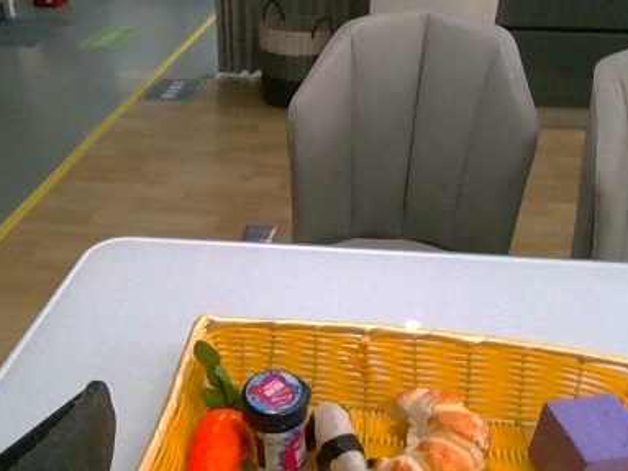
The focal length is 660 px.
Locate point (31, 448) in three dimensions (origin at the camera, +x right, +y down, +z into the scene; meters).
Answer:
(-0.035, 0.027, 0.080)

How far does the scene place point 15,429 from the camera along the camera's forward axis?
552 millimetres

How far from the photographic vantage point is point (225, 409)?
49.7cm

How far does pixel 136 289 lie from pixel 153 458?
0.35m

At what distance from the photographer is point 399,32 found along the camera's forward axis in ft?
3.47

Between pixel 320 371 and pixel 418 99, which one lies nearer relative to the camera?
pixel 320 371

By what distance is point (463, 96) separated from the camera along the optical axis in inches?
41.53

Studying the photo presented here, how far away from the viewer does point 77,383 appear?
0.60 metres

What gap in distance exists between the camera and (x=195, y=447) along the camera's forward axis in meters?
0.47

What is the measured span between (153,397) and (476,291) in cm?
38.3

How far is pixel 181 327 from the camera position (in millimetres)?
686

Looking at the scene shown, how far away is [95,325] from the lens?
68.8 centimetres

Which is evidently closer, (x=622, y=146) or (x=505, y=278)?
(x=505, y=278)

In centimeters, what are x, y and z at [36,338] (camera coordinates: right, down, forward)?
(-28.6, 10.7, 66.7)

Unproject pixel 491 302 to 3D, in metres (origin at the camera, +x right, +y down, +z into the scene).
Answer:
(0.199, 0.076, 0.734)

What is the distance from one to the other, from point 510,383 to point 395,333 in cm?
10.6

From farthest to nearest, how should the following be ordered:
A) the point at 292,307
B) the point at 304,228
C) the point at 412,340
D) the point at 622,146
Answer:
the point at 304,228 → the point at 622,146 → the point at 292,307 → the point at 412,340

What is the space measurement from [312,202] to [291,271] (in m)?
0.38

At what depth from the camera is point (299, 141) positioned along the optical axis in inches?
42.93

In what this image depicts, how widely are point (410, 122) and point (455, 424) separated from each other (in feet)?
2.33

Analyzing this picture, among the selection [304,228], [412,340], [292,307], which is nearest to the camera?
[412,340]

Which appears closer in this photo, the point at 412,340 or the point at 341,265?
the point at 412,340

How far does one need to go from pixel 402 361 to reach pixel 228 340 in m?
0.15
